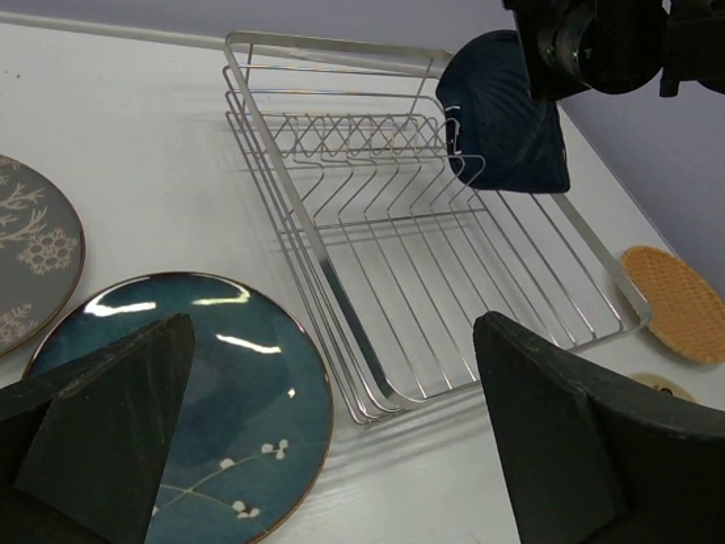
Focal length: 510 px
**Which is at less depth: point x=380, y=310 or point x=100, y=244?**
Point x=100, y=244.

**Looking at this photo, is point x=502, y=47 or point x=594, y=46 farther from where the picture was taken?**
Point x=502, y=47.

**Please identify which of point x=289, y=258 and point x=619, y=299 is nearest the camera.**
Point x=289, y=258.

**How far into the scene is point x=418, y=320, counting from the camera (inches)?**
20.3 inches.

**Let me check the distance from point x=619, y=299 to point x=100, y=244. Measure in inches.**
23.6 inches.

